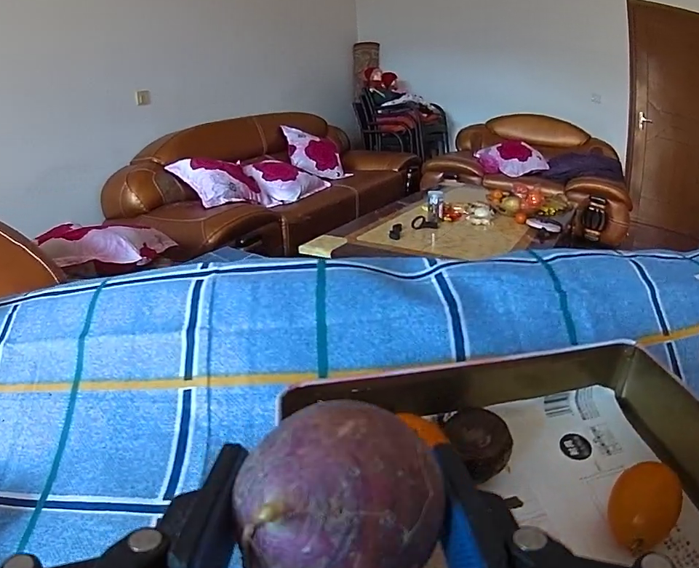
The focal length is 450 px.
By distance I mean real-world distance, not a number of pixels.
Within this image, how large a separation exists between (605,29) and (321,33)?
99.05 inches

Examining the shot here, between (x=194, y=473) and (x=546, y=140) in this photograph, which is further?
(x=546, y=140)

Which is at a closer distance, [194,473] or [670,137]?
[194,473]

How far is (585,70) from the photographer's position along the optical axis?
10.484 ft

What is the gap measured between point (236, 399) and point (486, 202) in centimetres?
185.2

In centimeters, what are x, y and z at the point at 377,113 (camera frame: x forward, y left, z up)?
(366.1, -24.9, 148.8)

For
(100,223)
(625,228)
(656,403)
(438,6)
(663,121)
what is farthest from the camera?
(438,6)

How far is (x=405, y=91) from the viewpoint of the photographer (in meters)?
3.988

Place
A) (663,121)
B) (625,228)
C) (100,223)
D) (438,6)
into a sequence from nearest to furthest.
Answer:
(100,223) < (625,228) < (663,121) < (438,6)

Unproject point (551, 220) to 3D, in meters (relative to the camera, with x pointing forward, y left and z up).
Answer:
(1.732, -0.848, 0.288)

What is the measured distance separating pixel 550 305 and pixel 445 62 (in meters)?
4.130

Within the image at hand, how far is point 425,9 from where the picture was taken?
3.620 m

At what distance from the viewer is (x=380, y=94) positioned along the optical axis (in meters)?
3.653

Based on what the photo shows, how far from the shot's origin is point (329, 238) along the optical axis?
1567 mm

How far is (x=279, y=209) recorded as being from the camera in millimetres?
2181

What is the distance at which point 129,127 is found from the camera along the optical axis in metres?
2.246

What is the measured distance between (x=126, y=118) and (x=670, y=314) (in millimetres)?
2660

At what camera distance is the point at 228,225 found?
184.9cm

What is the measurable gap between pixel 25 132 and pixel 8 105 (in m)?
0.180

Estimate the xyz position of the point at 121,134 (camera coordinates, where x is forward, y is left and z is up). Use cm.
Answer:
(221.1, 127.7, 89.0)

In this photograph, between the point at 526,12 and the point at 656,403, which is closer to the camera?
the point at 656,403

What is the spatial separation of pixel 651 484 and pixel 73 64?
2661 millimetres

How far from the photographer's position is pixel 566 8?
3.052m
